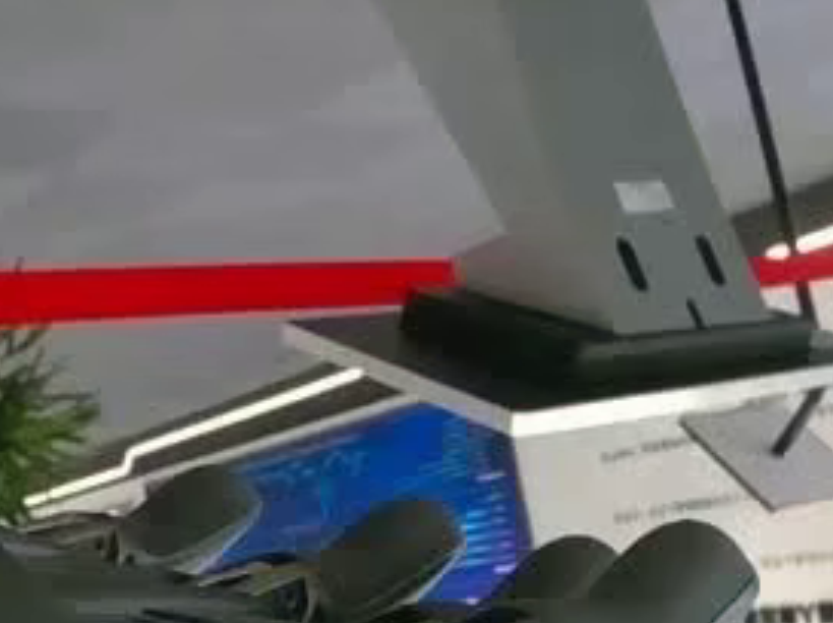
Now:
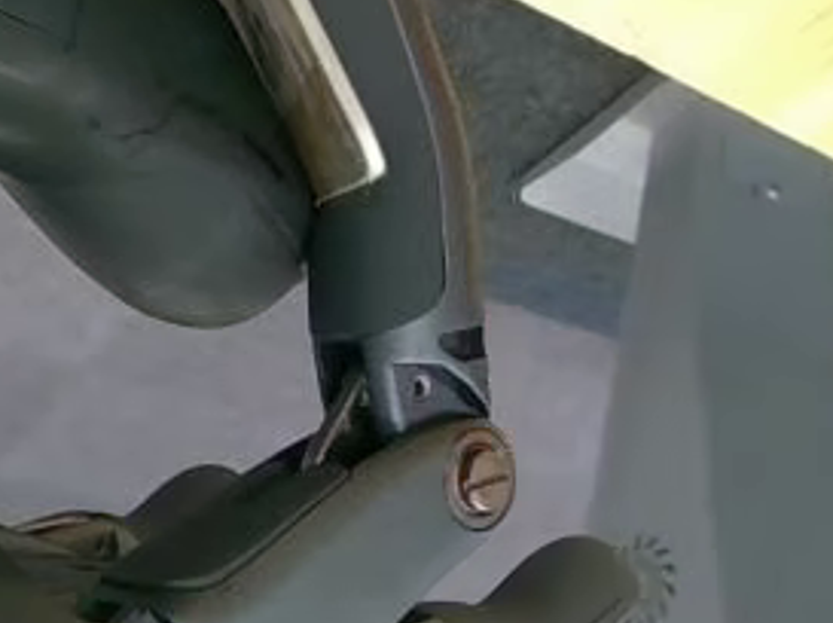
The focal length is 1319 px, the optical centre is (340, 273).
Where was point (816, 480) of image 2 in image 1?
out of view
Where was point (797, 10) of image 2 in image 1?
out of view
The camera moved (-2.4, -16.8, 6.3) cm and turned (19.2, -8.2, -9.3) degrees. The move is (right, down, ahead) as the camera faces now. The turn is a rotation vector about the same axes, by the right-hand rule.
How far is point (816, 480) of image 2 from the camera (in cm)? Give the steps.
Match in image 1: out of view, so can't triangulate
Estimated depth ≈ 109.0 cm
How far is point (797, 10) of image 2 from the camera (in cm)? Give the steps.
Match in image 1: out of view, so can't triangulate
Estimated depth ≈ 21.9 cm
